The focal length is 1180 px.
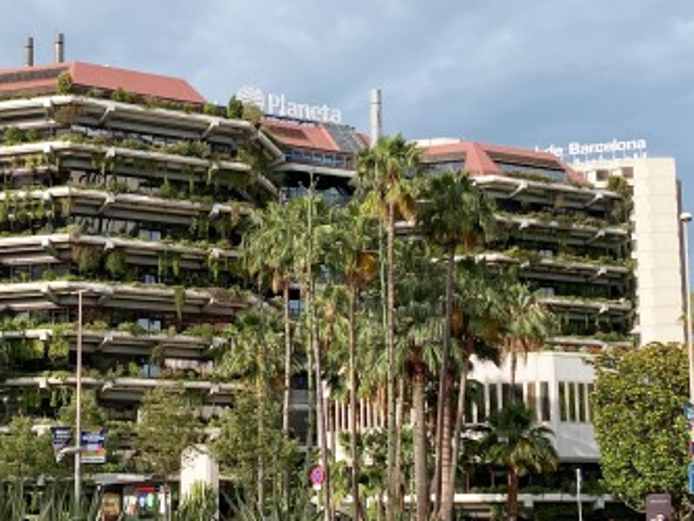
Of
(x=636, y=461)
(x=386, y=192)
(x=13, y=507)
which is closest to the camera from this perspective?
(x=13, y=507)

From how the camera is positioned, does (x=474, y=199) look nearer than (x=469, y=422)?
Yes

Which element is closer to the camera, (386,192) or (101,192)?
(386,192)

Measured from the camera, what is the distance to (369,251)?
45596mm

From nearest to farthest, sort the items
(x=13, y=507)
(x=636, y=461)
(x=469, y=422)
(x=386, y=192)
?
1. (x=13, y=507)
2. (x=386, y=192)
3. (x=636, y=461)
4. (x=469, y=422)

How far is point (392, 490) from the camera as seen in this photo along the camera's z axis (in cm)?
2519

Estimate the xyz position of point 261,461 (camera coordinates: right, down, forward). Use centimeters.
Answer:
(-408, 962, 5606)

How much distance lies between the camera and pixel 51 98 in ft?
259

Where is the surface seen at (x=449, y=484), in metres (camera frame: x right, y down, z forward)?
(3.79, 8.38, 44.43)

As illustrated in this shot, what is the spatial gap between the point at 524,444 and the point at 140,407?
22.6 metres

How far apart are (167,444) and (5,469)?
8.81 m

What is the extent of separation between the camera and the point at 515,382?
245ft

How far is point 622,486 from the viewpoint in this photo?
58.9m

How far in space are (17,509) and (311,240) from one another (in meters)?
40.6

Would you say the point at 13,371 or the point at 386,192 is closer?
the point at 386,192

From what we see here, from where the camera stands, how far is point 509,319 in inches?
1868

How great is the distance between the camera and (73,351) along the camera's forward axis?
75346 mm

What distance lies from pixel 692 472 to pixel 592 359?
36572 mm

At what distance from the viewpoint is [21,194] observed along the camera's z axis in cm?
7719

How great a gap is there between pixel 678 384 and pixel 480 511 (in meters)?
21.3

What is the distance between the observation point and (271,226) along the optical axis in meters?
57.2

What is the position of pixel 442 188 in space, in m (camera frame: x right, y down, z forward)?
(3.13, -2.36, 40.34)

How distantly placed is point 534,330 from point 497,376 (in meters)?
23.6
